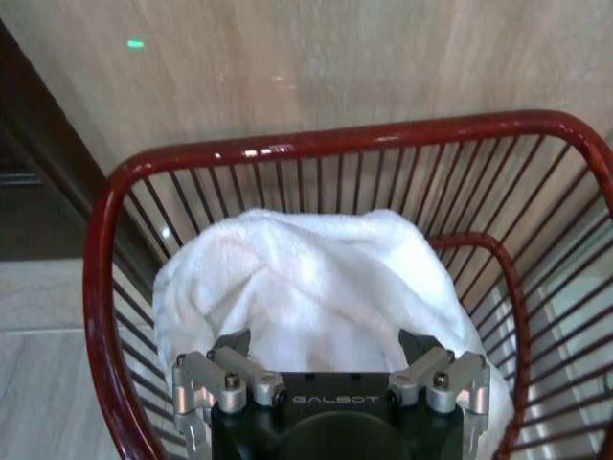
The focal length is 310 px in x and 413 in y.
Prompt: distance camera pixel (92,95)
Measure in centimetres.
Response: 26.0

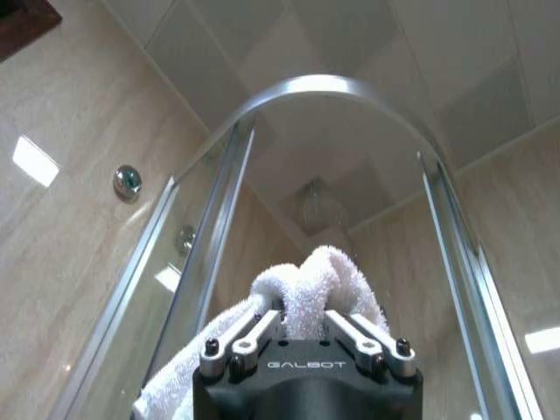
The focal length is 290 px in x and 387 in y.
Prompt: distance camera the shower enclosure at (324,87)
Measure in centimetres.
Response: 84.4

